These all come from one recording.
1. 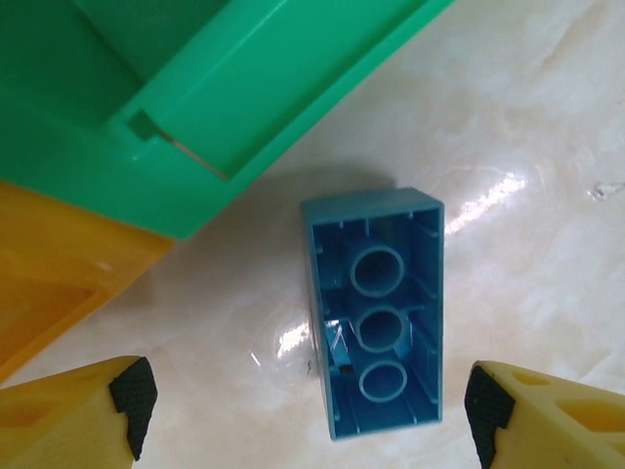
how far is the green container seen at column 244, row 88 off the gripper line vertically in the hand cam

up 2.6 inches

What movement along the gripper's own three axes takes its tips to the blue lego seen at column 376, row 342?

right 0.7 inches, up 0.2 inches and forward 0.3 inches

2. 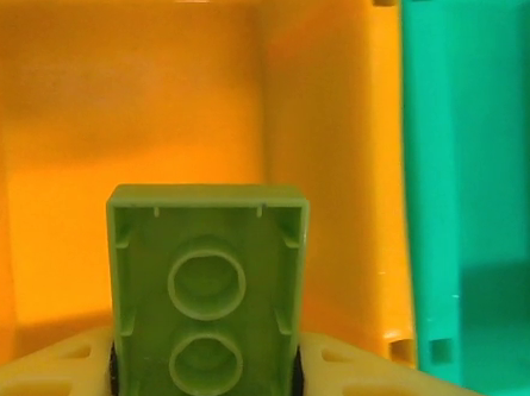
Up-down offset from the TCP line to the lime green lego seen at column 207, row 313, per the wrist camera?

up 0.7 inches

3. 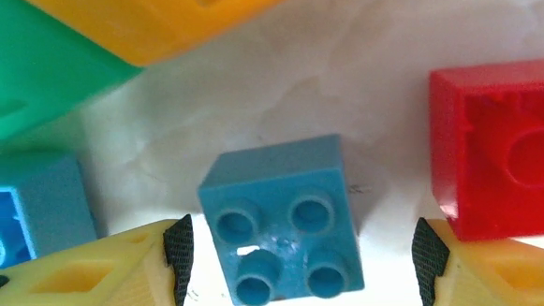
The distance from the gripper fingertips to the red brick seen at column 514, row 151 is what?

2.1 inches

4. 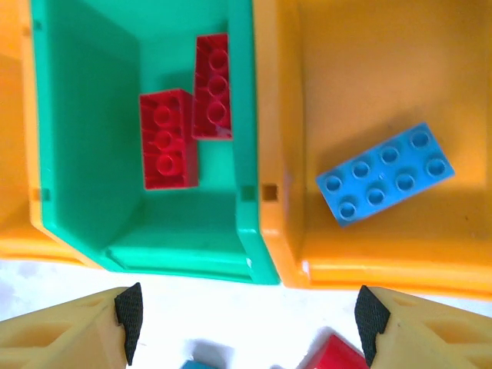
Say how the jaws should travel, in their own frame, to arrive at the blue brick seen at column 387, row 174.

right 2.9 inches, up 0.4 inches and forward 3.1 inches

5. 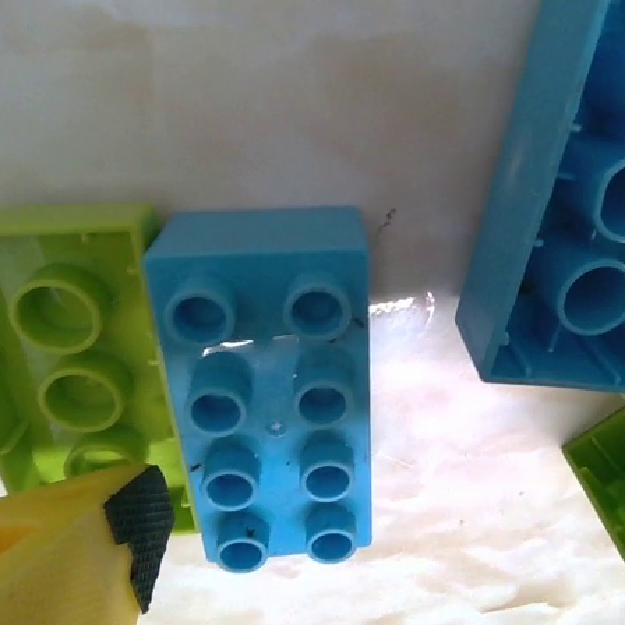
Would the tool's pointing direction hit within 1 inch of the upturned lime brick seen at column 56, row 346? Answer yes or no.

no

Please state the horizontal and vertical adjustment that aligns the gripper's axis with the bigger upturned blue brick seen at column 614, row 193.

right 1.3 inches and up 1.9 inches

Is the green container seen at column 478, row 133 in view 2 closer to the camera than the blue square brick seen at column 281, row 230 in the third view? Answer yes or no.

no

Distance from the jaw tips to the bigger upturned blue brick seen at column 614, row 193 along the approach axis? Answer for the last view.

0.5 inches

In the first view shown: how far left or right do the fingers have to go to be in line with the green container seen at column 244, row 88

left 0.4 inches

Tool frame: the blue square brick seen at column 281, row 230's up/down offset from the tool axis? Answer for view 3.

up 0.4 inches

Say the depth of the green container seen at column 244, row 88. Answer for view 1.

2.2 inches

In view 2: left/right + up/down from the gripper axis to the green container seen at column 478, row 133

right 4.7 inches and up 0.1 inches

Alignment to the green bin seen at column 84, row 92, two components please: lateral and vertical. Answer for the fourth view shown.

left 3.7 inches and up 1.8 inches

